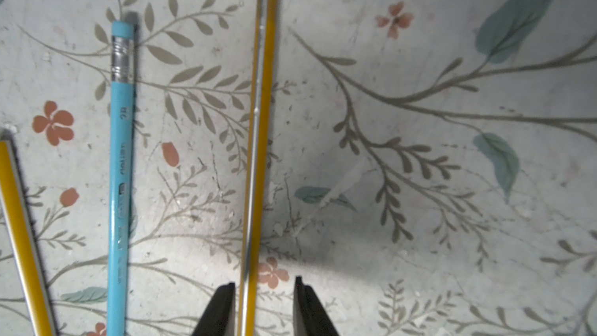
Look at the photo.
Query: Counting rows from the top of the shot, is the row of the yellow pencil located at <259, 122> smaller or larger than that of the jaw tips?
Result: smaller
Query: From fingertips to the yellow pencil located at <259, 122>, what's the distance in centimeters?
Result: 6.0
